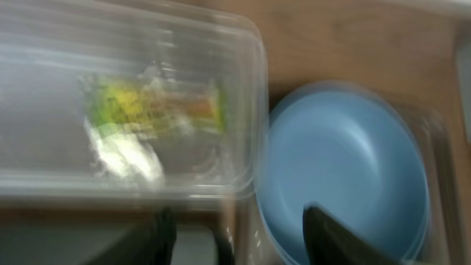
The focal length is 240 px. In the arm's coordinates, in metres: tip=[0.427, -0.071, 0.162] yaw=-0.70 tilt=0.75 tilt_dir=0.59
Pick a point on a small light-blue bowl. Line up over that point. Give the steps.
Small light-blue bowl: pixel (346, 165)
Spot straight below the gripper: (195, 204)
Gap right in the image ≈ 0.186 m
Gap up in the image ≈ 0.047 m
Image right, in the arm's axes = (cos(yaw), sin(yaw)) = (cos(-0.70), sin(-0.70)) = (0.765, -0.644)
Image up, in the arm's axes = (-sin(yaw), cos(yaw)) = (0.644, 0.765)
Move = gap right × image right + gap up × image up = 0.186 × (0.765, -0.644) + 0.047 × (0.644, 0.765) = (0.173, -0.084) m
New position = tip + move = (0.427, -0.071) + (0.173, -0.084) = (0.600, -0.155) m
Length of the move = √(0.173² + (-0.084)²) = 0.192 m
Lined up before the move (within 0.02 m)? 0.192 ≥ 0.02, so no
